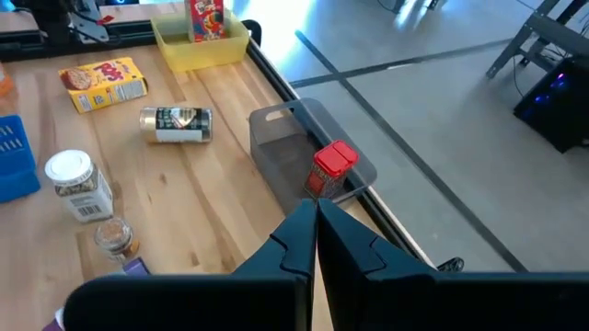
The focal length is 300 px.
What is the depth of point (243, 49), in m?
0.673
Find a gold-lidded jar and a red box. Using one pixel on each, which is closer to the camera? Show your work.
Gold-lidded jar: pixel (170, 124), depth ≈ 48.0 cm
Red box: pixel (209, 21), depth ≈ 66.0 cm
Comparison: 48.0 < 66.0
Closer: gold-lidded jar
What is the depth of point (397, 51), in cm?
260.9
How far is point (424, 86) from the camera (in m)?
2.344
